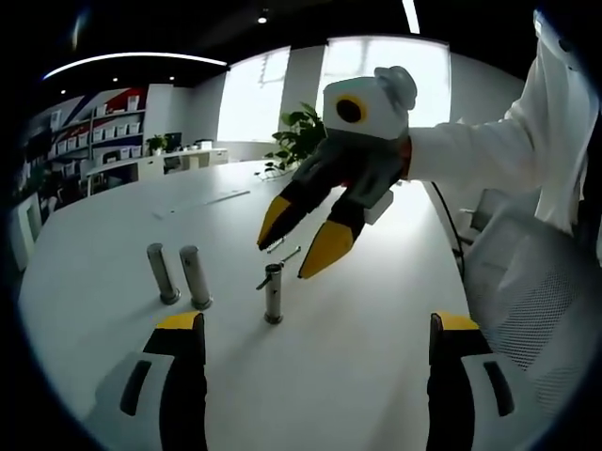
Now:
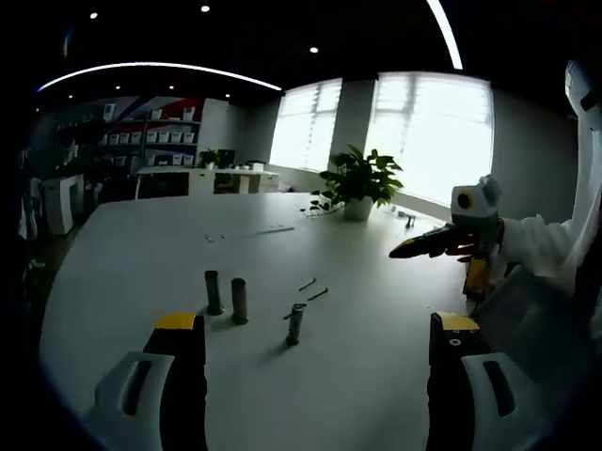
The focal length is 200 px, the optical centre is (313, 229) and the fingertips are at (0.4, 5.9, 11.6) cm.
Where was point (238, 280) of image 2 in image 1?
[187, 249]
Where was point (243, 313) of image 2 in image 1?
[203, 294]
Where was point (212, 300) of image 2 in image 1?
[162, 285]
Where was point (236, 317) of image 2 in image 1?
[196, 302]
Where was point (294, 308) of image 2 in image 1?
[269, 271]
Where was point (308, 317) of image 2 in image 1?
[287, 282]
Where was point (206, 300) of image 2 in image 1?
[156, 287]
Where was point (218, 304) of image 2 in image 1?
[172, 290]
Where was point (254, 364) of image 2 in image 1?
[235, 351]
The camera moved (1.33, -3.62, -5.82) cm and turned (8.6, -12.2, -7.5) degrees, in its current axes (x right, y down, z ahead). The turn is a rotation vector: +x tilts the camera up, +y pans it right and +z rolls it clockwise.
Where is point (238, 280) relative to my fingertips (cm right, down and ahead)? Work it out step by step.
Match in image 1: (187, 249)
Lens distortion: too large to triangulate
Estimated depth ≈ 23.6 cm
Right of the camera ≈ -9.6 cm
Down from the camera ≈ 6.5 cm
Offset = (right, down, depth) − fingertips = (-9.6, 6.5, 23.6) − (0.4, 5.9, 11.6) = (-10.0, 0.6, 12.0) cm
Between the fingers? no
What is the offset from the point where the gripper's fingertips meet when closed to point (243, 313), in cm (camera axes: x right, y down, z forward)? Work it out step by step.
Match in image 1: (203, 294)
Lens distortion: too large to triangulate
Estimated depth ≈ 24.1 cm
Right of the camera ≈ -9.5 cm
Down from the camera ≈ 11.3 cm
Offset = (right, down, depth) − fingertips = (-9.5, 11.3, 24.1) − (0.4, 5.9, 11.6) = (-9.9, 5.4, 12.5) cm
Between the fingers? no
